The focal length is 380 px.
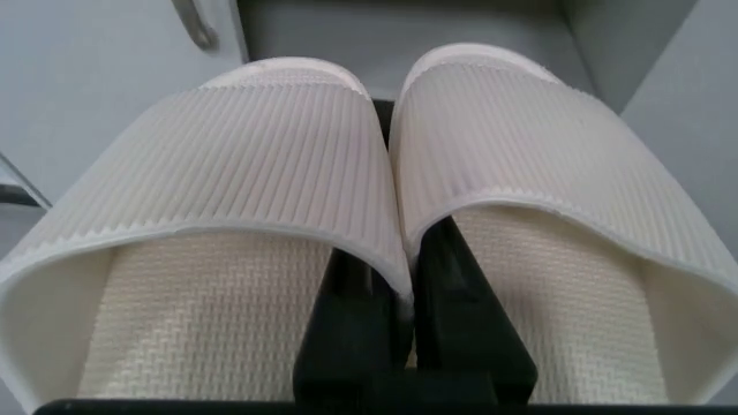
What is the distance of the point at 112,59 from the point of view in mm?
298

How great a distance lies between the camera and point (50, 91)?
0.330 meters

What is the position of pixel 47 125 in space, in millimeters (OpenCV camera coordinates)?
(-307, -78, 361)

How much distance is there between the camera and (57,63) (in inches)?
12.12

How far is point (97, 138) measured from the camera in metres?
0.368

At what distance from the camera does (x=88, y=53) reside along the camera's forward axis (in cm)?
29.7

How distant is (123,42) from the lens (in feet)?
0.936

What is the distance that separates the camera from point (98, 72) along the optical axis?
12.16 inches

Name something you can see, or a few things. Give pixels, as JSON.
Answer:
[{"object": "white slippers", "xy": [288, 150]}]

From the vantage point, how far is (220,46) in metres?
0.285
